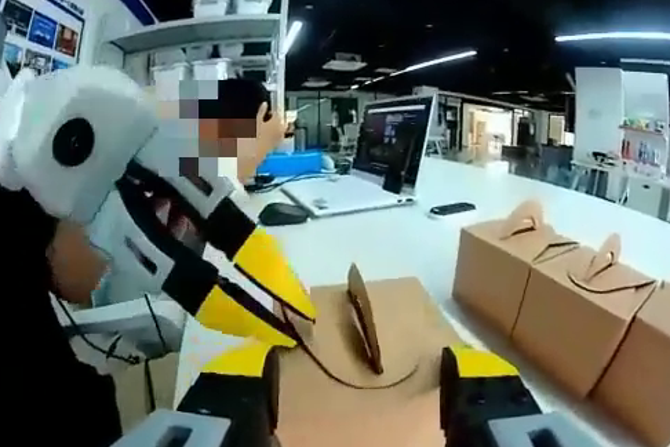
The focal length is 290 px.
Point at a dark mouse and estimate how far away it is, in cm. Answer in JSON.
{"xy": [276, 213], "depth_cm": 54.6}
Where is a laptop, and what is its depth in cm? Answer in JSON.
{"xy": [389, 156], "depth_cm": 75.2}
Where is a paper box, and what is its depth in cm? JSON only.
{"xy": [499, 250], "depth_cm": 23.7}
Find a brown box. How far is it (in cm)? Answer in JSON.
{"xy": [582, 301], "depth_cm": 15.5}
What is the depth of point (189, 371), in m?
0.19
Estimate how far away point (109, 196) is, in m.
0.11
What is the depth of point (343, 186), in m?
0.81
